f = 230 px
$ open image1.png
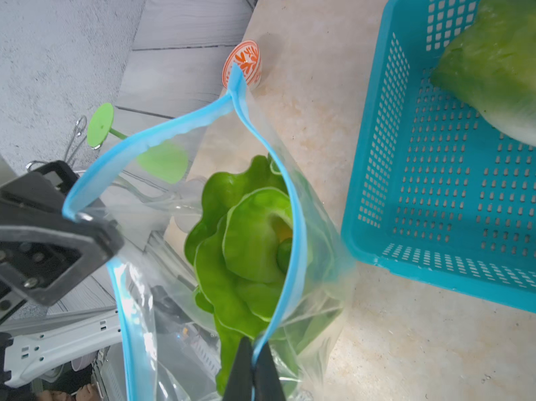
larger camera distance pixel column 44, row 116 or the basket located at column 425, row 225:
Pixel column 44, row 116.
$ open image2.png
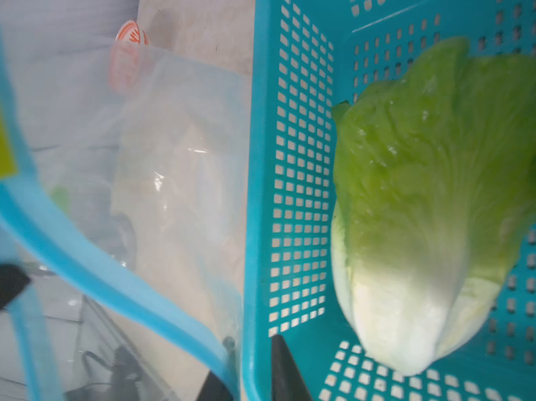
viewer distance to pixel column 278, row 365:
7.3cm.
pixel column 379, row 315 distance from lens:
13.3cm.
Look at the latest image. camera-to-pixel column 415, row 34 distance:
19.8cm.
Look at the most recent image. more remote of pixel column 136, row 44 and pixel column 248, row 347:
Pixel column 136, row 44.
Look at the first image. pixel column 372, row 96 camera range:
30.1cm.
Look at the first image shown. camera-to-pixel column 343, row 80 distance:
45.6cm.
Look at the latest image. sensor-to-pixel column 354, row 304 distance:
14.0cm.
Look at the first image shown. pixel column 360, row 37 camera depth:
45.3cm.
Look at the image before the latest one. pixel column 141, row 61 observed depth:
58.7cm.
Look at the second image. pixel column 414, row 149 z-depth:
11.9cm.
